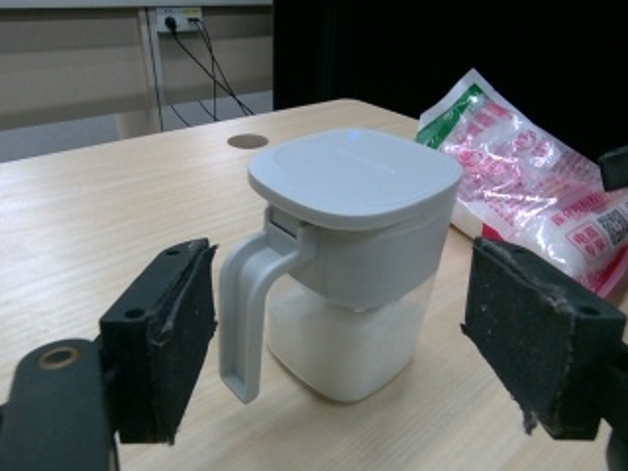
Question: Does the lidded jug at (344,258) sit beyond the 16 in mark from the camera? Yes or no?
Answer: no

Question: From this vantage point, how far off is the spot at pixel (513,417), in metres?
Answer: 0.212 m

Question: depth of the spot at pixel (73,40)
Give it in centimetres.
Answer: 129.8 cm

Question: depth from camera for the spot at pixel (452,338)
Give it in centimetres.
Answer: 25.6 cm

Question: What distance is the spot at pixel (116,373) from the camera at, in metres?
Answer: 0.068 m

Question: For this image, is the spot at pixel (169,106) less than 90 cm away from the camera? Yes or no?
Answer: no

